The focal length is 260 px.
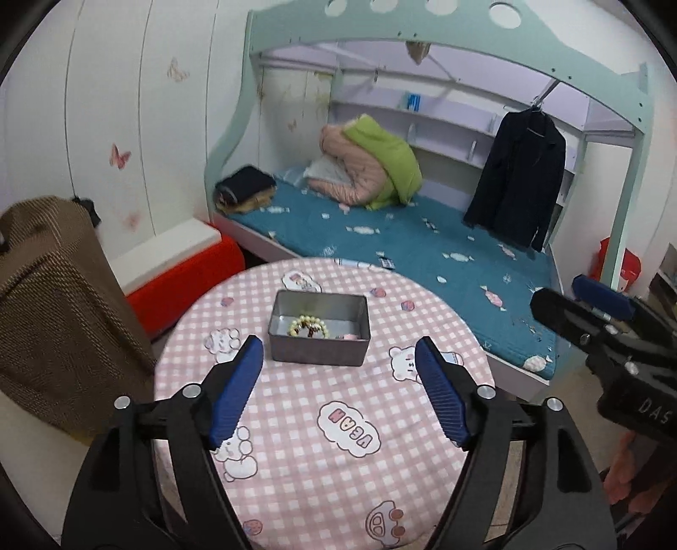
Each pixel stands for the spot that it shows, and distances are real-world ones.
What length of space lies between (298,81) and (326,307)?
5.778 feet

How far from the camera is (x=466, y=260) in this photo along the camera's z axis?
46.91 inches

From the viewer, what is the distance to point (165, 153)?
1020mm

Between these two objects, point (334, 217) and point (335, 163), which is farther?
point (335, 163)

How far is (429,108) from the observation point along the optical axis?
1478 mm

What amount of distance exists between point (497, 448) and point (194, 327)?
1.536 ft

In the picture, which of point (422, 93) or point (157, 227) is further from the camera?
point (422, 93)

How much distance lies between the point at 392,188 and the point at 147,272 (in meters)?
1.40

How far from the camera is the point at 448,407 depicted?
79mm

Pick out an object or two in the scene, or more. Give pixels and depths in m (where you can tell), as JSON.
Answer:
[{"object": "grey metal tin", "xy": [318, 352], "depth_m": 0.362}, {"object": "dark jacket", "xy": [516, 186], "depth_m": 1.190}, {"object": "pink checked cloth", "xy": [330, 466], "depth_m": 0.259}, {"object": "blue mattress", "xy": [423, 246], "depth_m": 1.257}, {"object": "brown covered chair", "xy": [55, 296]}, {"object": "pale bead bracelet", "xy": [308, 326]}]

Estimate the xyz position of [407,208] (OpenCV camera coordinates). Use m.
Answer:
(0.441, -0.407, 1.609)

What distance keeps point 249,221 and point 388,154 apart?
0.88 m

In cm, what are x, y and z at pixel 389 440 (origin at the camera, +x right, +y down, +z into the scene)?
(6.8, 22.7, 29.2)

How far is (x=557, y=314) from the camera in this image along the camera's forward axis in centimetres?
9.0

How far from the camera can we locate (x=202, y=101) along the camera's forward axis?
3.376ft

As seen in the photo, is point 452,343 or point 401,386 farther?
point 452,343

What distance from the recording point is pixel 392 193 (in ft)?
4.97

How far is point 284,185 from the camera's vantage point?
5.598ft
